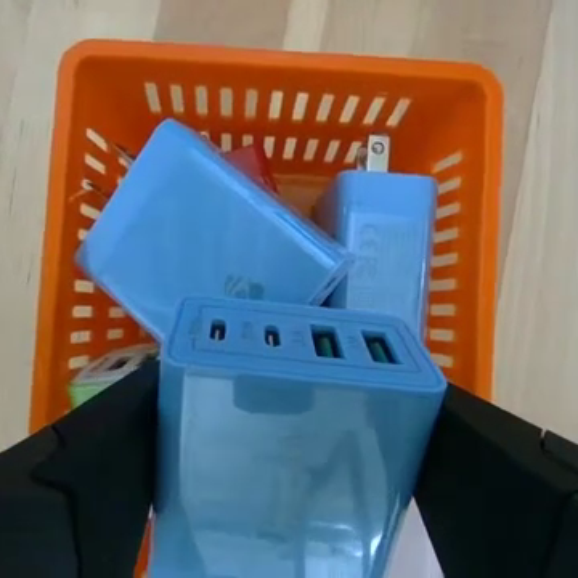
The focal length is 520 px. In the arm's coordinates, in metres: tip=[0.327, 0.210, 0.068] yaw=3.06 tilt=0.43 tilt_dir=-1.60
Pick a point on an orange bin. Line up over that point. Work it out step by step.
Orange bin: at (466, 193)
Where the gripper would land: (277, 384)
Gap right in the picture ≈ 0.052 m
Gap up in the picture ≈ 0.048 m
Picture right, in the arm's axes = (cos(yaw), sin(yaw)) = (cos(3.06), sin(3.06)) = (-0.997, 0.082)
Picture up, in the arm's axes = (-sin(yaw), cos(yaw)) = (-0.082, -0.997)
Move = gap right · picture right + gap up · picture up = 0.052 · (-0.997, 0.082) + 0.048 · (-0.082, -0.997) = (-0.056, -0.044) m
Goal = tip + move = (0.327, 0.210) + (-0.056, -0.044) = (0.271, 0.166) m
Length of the move = √((-0.056)² + (-0.044)²) = 0.071 m
Lined up already (within 0.02 m)? 0.071 ≥ 0.02, so no
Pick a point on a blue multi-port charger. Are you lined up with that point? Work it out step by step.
Blue multi-port charger: at (289, 418)
Where the gripper would land: (277, 384)
Gap right in the picture ≈ 0.000 m
Gap up in the picture ≈ -0.002 m
Picture right, in the arm's axes = (cos(yaw), sin(yaw)) = (cos(3.06), sin(3.06)) = (-0.997, 0.082)
Picture up, in the arm's axes = (-sin(yaw), cos(yaw)) = (-0.082, -0.997)
Move = gap right · picture right + gap up · picture up = 0.000 · (-0.997, 0.082) + (-0.002) · (-0.082, -0.997) = (0.000, 0.002) m
Goal = tip + move = (0.327, 0.210) + (0.000, 0.002) = (0.327, 0.212) m
Length of the move = √(0.000² + 0.002²) = 0.002 m
Lined up (within 0.02 m)? 0.002 < 0.02, so yes
